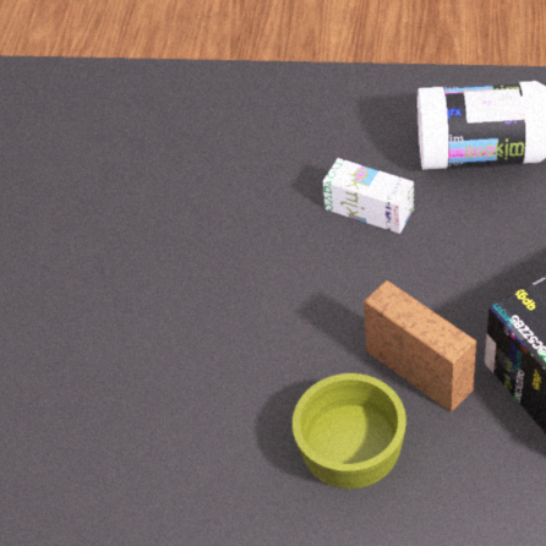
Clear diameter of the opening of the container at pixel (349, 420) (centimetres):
5.2
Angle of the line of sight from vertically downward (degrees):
39
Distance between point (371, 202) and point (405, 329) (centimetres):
12.2
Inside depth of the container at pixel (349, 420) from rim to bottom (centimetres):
2.2
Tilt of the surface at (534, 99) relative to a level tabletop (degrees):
11
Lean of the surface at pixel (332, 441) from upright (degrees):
90
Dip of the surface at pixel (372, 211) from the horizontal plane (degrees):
90
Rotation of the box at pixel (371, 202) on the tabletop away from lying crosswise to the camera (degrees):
27
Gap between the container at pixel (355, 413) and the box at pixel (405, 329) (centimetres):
2.2
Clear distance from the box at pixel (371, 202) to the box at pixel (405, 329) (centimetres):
7.5
